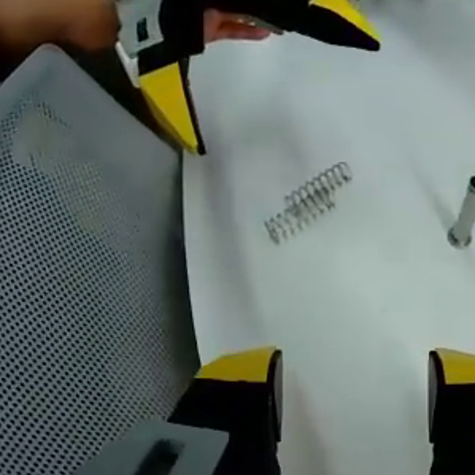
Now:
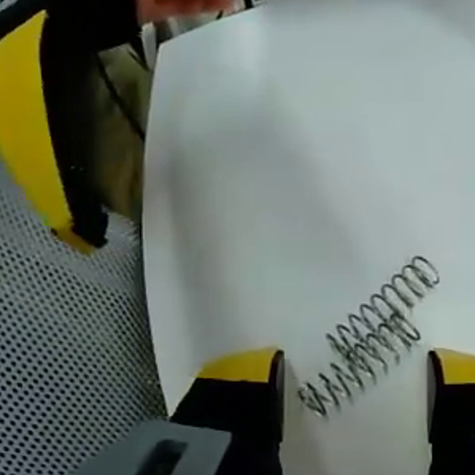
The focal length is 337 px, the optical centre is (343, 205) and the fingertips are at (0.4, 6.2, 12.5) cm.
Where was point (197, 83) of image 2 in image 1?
[231, 82]
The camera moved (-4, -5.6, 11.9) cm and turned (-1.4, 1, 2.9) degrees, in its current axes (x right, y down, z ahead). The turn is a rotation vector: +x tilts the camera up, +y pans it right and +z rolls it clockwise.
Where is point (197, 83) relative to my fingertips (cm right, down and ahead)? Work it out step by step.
In image 1: (231, 82)
Lens distortion: too large to triangulate
Depth by eye ~ 26.4 cm
Right of the camera ~ -12.9 cm
Down from the camera ~ -10.8 cm
From the fingertips = (right, down, depth) - fingertips = (-12.9, -10.8, 26.4) - (0.4, 6.2, 12.5) = (-13.3, -17.0, 13.9) cm
Would closing now pinch that exact spot? no
